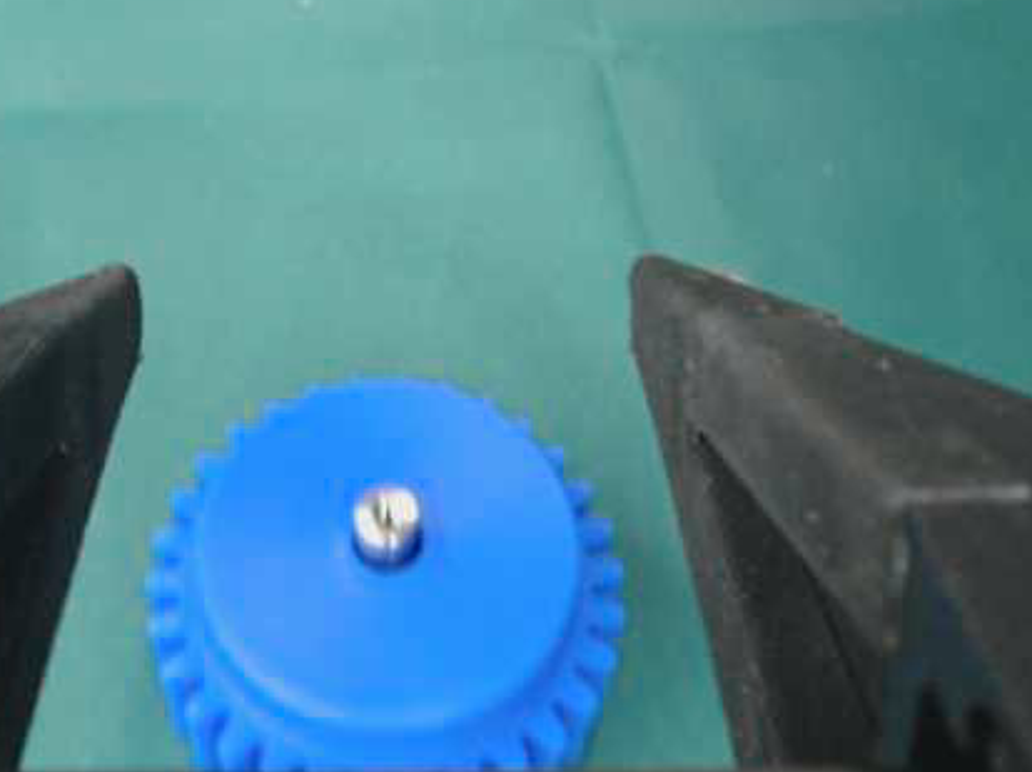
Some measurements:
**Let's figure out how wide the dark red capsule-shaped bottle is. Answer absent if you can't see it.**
absent

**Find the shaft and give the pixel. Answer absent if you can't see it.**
(385,526)

